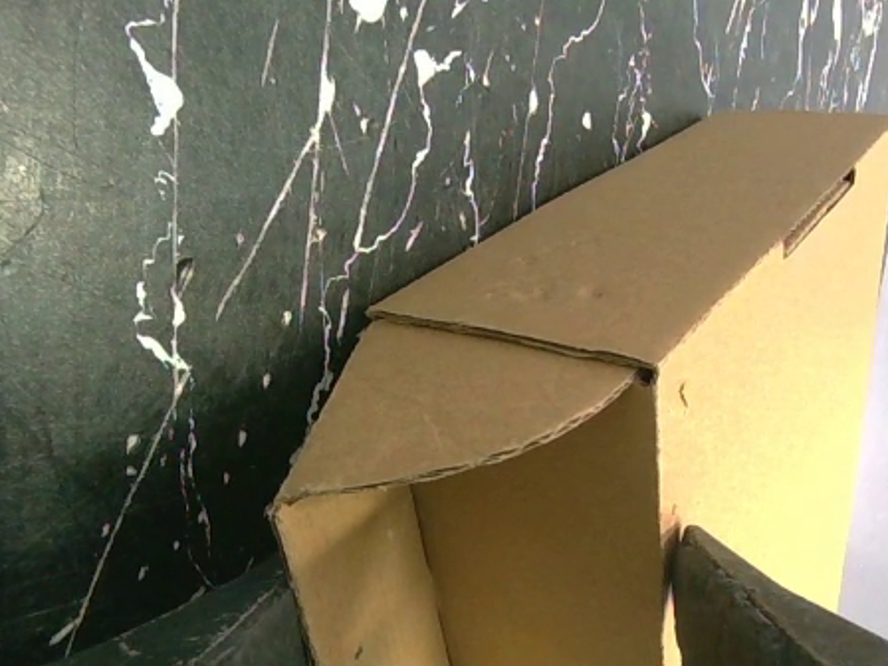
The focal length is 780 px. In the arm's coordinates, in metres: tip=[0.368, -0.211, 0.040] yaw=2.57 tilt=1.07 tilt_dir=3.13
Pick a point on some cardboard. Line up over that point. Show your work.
Cardboard: at (637, 367)
Going straight down, the gripper lands at: (509, 541)
Offset right in the picture ≈ -0.004 m
Offset up in the picture ≈ 0.040 m
Picture right, in the arm's axes = (cos(yaw), sin(yaw)) = (cos(2.57), sin(2.57)) = (-0.841, 0.541)
Picture up, in the arm's axes = (-sin(yaw), cos(yaw)) = (-0.541, -0.841)
Move = offset right * picture right + offset up * picture up = -0.004 * (-0.841, 0.541) + 0.040 * (-0.541, -0.841) = (-0.018, -0.036) m
Target = tip + move = (0.368, -0.211) + (-0.018, -0.036) = (0.350, -0.247) m
Length of the move = sqrt((-0.018)^2 + (-0.036)^2) = 0.040 m
Lined up already (within 0.02 m)? 0.040 >= 0.02, so no
